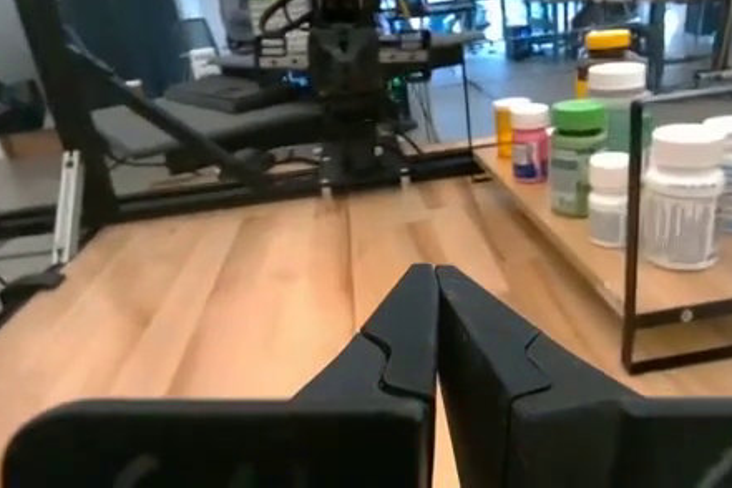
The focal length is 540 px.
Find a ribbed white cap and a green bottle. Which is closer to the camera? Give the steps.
Ribbed white cap: pixel (688, 145), depth ≈ 34.9 cm
Green bottle: pixel (578, 140), depth ≈ 45.2 cm
Comparison: 34.9 < 45.2
Closer: ribbed white cap
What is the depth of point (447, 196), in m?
0.680
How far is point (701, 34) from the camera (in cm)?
408.2
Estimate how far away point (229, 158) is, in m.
0.718
